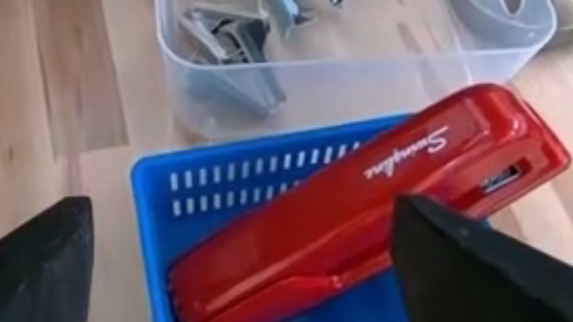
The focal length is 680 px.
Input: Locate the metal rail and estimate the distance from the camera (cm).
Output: I don't see any metal rail in this image.
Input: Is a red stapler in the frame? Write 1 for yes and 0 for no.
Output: 1
